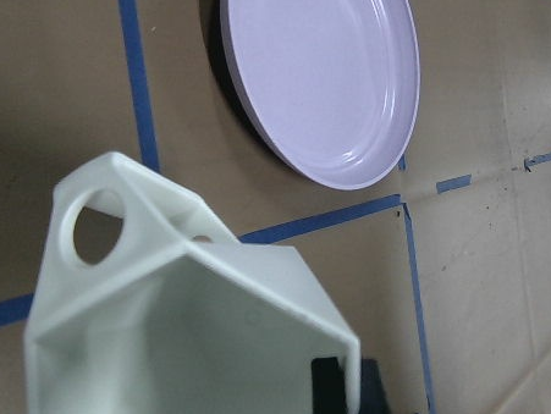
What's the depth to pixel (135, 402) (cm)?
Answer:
roughly 19.2 cm
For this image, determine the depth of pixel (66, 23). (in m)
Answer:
roughly 0.257 m
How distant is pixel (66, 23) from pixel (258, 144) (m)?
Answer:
roughly 0.127 m
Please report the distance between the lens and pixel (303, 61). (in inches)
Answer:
roughly 14.5 in
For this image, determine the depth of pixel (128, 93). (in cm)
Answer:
roughly 27.9 cm
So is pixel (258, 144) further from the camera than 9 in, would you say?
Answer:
yes
